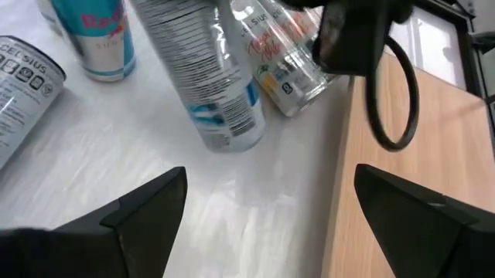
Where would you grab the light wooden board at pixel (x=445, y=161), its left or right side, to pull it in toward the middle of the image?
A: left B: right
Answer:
A
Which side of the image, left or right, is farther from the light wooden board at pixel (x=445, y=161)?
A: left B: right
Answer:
A
